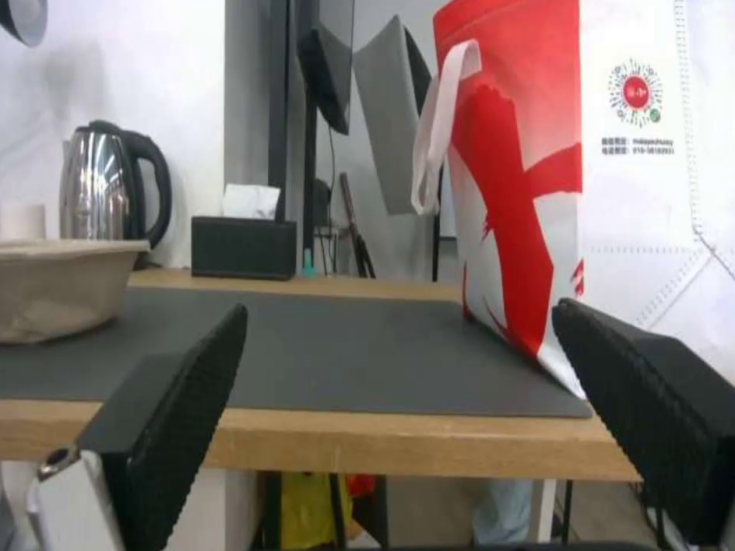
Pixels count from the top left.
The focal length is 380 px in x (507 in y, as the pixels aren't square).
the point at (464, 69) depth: 372 millimetres
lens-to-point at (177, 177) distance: 918 millimetres
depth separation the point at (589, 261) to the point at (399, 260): 3069 millimetres
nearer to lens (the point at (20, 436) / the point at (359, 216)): The point at (20, 436)
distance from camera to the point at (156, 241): 862 millimetres
